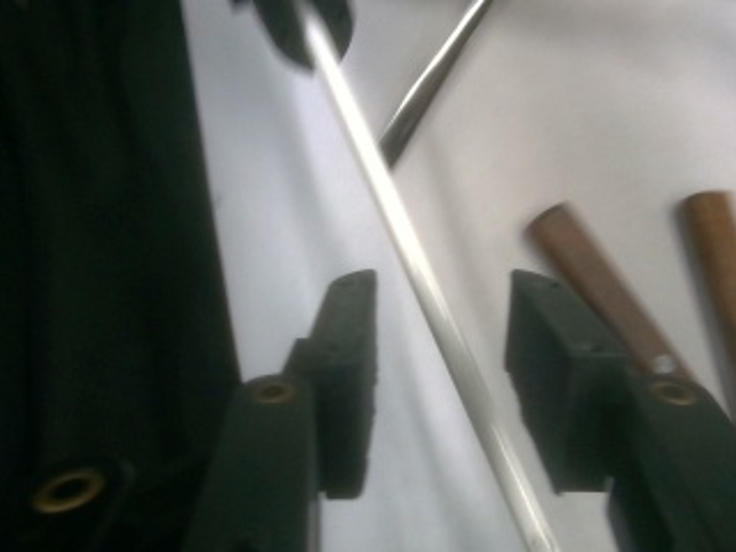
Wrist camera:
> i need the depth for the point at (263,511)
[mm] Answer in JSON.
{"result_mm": 51}
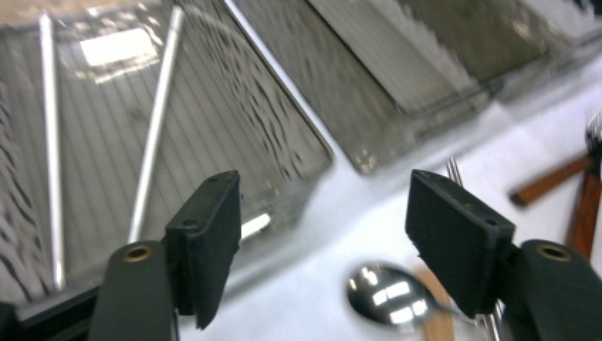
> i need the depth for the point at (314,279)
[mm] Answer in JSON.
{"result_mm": 196}
